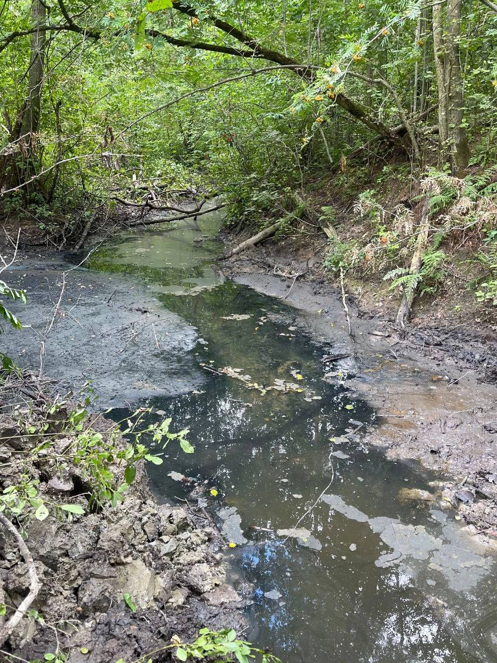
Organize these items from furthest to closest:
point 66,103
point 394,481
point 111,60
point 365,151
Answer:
point 66,103
point 365,151
point 111,60
point 394,481

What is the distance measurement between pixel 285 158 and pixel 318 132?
3.05 ft

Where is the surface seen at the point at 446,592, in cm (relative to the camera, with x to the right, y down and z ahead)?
(126, 167, 307)

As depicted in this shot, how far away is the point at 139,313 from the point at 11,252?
5.34m

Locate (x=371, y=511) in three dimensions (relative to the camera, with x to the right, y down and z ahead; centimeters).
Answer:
(96, 142, 379)

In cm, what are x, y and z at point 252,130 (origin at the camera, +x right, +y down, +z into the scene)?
(9, -464, 1124)

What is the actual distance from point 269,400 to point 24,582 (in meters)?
3.42

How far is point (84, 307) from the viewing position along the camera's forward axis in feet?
26.3

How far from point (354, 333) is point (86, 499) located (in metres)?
4.90

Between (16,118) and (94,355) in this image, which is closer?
(94,355)

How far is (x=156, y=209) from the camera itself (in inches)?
586

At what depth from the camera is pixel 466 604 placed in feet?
9.79

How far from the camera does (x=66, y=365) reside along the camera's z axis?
19.1 feet

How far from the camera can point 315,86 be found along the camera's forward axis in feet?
19.6

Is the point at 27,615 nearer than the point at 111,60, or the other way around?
the point at 27,615

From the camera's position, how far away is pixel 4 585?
2.29m

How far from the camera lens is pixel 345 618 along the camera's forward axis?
2.89m

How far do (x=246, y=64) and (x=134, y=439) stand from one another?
664 cm

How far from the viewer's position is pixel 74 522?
298 centimetres

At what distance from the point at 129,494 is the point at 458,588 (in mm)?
2320

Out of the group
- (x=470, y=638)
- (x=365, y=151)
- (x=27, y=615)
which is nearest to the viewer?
(x=27, y=615)

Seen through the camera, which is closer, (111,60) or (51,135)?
(111,60)

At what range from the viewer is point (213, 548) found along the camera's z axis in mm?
3403
